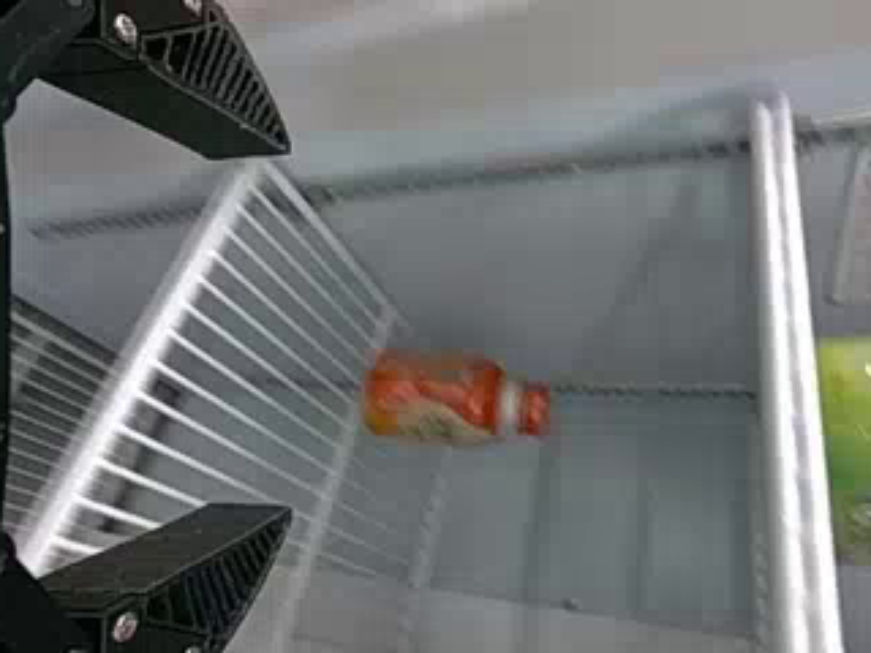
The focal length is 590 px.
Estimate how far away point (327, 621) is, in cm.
51.5
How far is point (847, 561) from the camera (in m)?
0.317
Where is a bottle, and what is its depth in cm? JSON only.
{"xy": [442, 398], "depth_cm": 40.3}
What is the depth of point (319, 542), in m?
0.389
